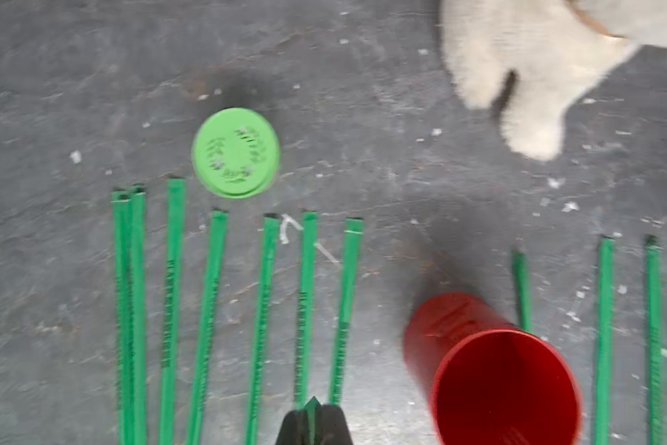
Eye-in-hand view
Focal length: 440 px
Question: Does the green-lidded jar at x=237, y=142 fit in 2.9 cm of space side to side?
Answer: No.

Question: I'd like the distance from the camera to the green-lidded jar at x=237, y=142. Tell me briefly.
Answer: That's 35.1 cm.

